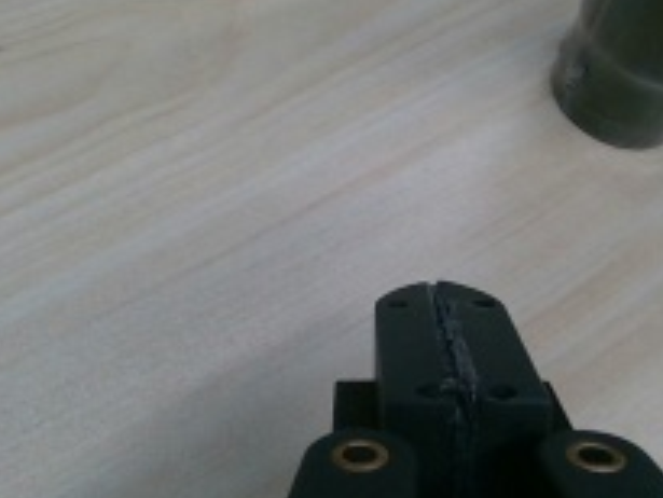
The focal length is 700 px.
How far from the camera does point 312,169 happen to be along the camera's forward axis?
0.526ft

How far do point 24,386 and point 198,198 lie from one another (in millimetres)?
51

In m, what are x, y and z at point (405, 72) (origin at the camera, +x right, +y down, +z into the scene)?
(0.019, -0.044, 0.177)

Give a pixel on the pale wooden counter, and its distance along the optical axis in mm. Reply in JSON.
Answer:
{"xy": [88, 231], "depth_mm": 148}

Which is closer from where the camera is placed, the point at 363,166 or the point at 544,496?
the point at 544,496

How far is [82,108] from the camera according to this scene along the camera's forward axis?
0.163m

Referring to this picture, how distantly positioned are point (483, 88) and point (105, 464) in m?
0.122

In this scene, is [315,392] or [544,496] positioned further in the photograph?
[315,392]

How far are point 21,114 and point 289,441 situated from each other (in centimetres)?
9.4

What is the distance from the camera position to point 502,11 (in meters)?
0.191

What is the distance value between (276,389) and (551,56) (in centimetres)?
11.4

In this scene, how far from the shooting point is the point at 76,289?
142mm

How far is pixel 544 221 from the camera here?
159 mm

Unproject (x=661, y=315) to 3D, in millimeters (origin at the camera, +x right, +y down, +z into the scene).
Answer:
(73, 15, 150)

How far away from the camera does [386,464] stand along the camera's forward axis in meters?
0.071

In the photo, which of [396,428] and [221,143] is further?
[221,143]

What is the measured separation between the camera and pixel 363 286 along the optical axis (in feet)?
0.484

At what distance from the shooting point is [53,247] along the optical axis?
14.6 cm
